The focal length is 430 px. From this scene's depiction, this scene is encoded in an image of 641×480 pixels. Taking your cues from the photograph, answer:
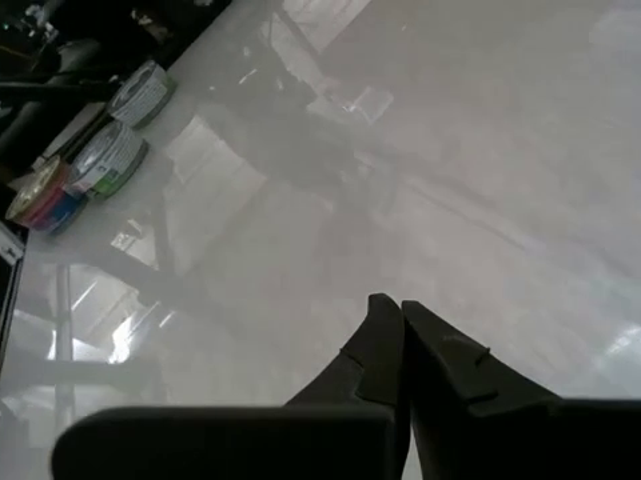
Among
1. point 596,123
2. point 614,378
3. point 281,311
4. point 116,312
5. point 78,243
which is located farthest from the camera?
point 78,243

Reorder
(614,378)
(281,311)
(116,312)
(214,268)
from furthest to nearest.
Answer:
1. (116,312)
2. (214,268)
3. (281,311)
4. (614,378)

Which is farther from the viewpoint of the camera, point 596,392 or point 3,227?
point 3,227

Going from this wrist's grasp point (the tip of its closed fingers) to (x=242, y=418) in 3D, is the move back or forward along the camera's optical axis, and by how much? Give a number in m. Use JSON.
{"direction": "back", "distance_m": 0.072}

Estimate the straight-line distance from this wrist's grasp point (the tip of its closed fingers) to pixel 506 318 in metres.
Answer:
0.046

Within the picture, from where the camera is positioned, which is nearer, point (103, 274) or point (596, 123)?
point (596, 123)

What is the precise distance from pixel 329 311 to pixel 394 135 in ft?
0.326

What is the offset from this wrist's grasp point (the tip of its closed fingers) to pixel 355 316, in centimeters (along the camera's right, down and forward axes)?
(-0.6, 1.2, 6.5)

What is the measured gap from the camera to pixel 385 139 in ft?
0.737

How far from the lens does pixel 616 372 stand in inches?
4.15

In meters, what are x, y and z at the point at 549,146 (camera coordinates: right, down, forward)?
(0.088, -0.036, 0.156)

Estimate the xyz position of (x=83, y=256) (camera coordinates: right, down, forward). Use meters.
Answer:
(-0.219, 0.016, 0.420)

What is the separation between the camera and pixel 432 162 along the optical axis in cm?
19.4

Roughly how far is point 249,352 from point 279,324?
0.066 ft

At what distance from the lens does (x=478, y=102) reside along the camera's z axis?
0.195m

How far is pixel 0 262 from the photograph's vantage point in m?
0.638

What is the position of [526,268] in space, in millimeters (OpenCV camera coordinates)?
(69, 10, 137)

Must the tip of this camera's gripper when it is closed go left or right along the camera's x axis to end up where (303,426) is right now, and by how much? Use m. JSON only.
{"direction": "left", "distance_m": 0.022}

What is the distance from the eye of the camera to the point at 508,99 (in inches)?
7.22

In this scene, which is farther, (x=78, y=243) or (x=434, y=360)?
(x=78, y=243)

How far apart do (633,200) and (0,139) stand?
1019 millimetres

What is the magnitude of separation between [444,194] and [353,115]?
0.103 m

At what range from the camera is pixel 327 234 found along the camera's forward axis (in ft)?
0.697

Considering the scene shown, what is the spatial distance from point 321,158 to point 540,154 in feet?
0.423

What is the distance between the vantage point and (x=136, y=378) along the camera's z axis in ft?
0.825

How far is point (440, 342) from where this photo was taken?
0.077 meters

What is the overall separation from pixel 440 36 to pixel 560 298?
0.598ft
